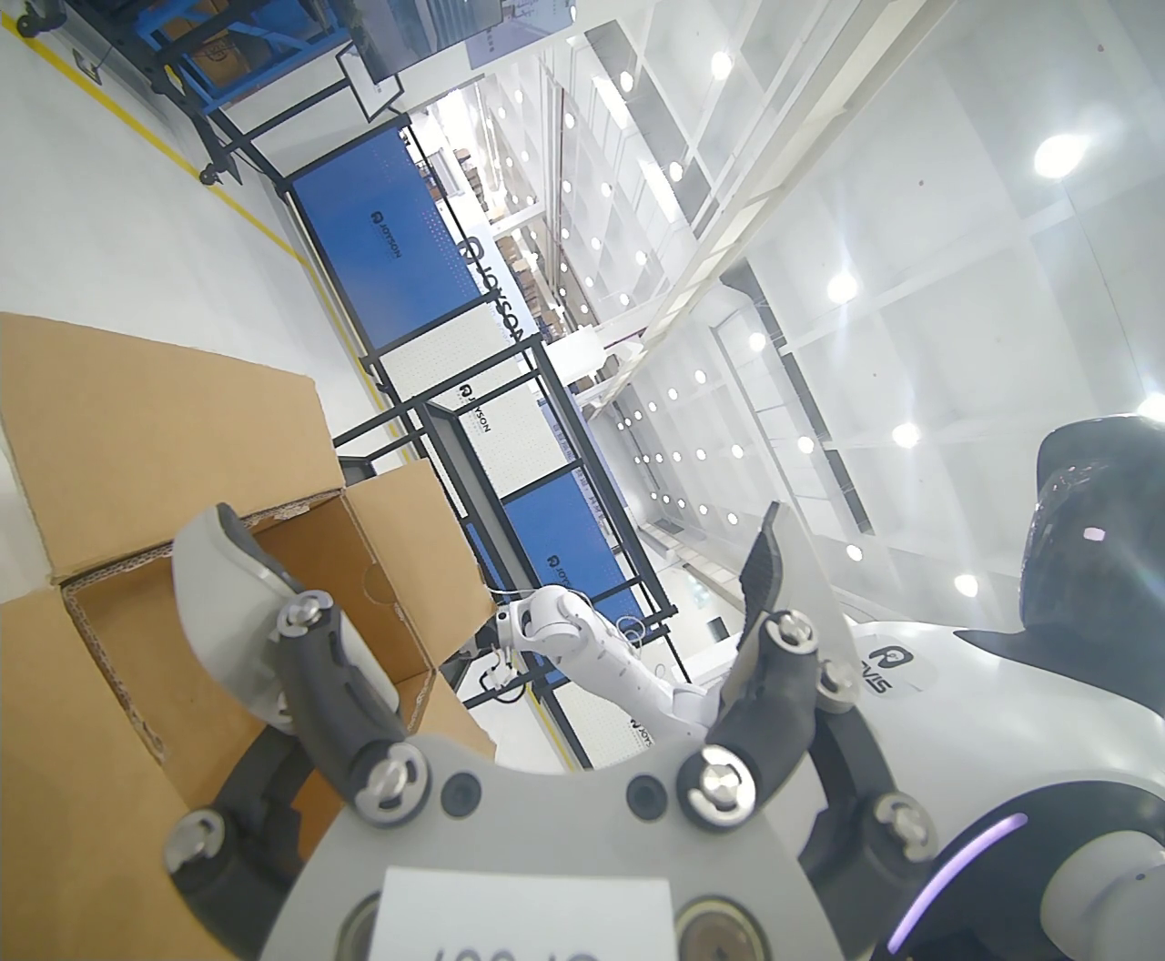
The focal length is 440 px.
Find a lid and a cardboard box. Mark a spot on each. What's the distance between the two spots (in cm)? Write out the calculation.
Lid: at (410, 525), depth ≈ 51.6 cm
Cardboard box: at (127, 435), depth ≈ 21.7 cm
Gap across the image ≈ 9.0 cm
Depth gap = 51.6 − 21.7 = 29.9 cm
Distance = √(gap across the image² + depth gap²) = √(9.0² + 29.9²) = 31.2 cm
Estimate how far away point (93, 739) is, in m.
0.154
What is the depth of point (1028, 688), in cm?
31.5
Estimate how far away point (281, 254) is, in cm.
263.6
